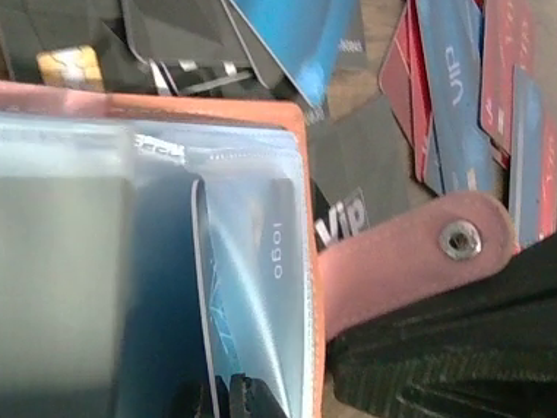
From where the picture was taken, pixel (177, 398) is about 82 mm away.
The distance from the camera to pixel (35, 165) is 69 mm.
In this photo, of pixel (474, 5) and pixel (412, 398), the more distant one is pixel (474, 5).
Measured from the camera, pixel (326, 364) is 146 mm away.
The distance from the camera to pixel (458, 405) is 146 mm.
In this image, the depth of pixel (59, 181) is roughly 71 mm.
